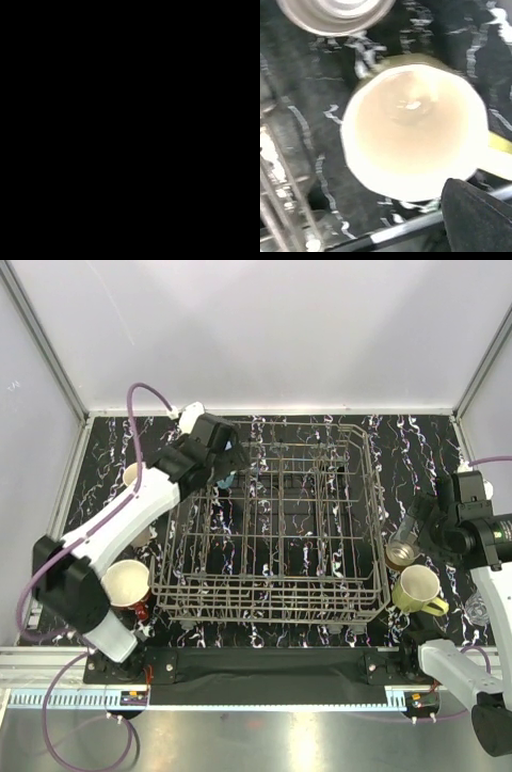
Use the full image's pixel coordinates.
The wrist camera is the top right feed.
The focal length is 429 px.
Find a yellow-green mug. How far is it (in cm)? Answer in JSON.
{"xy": [413, 135], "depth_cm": 32.5}
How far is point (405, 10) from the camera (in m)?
0.34
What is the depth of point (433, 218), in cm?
38.5
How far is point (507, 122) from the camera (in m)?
0.35
